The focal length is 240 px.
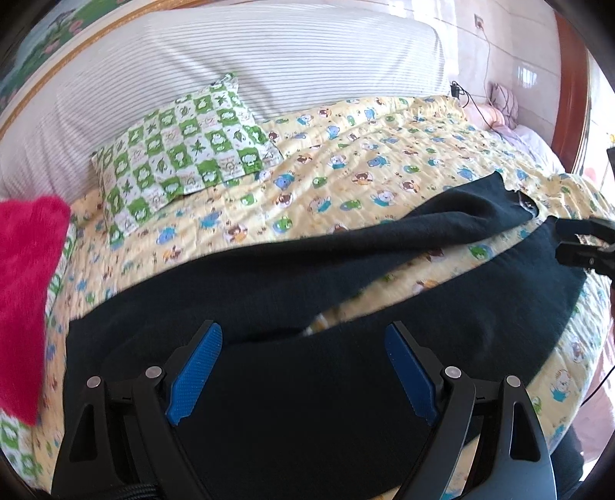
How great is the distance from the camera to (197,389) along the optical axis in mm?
78

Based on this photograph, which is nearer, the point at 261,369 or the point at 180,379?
the point at 180,379

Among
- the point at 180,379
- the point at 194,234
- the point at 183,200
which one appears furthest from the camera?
the point at 183,200

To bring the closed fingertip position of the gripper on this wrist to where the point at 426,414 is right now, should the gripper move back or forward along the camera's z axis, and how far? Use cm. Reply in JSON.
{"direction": "back", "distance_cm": 7.0}

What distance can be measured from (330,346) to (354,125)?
47.2 cm

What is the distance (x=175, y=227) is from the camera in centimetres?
31.6

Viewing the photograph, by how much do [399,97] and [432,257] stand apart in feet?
1.793

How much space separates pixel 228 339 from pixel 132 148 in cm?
38.6

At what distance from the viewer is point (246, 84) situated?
1.299 feet

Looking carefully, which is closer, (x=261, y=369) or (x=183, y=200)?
(x=261, y=369)

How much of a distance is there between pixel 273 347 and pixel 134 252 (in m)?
0.271

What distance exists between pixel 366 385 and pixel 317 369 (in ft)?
0.127

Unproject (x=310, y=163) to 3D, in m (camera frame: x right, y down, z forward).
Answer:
(0.013, -0.157, 0.372)

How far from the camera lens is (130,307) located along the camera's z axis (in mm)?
219

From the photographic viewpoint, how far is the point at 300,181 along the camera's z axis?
0.349m

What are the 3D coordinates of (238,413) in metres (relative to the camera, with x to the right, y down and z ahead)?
(-0.047, 0.115, 0.144)

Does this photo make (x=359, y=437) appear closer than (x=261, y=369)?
Yes

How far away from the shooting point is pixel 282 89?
42.9cm

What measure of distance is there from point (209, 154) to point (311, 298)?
0.985 feet

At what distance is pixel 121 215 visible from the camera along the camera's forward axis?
318mm

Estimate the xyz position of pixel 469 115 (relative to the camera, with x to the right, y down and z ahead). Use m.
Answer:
(0.723, -0.616, 0.689)

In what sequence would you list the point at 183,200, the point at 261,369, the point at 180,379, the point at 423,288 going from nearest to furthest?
the point at 180,379 < the point at 261,369 < the point at 423,288 < the point at 183,200

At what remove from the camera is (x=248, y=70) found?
374 millimetres

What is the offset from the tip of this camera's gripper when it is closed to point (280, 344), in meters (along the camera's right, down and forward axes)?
(-0.017, 0.032, 0.045)

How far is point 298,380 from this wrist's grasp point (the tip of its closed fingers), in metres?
0.060

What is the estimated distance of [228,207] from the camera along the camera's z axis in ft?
1.084

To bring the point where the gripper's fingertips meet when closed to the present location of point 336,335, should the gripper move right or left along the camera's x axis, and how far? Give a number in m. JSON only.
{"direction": "right", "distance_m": 0.026}
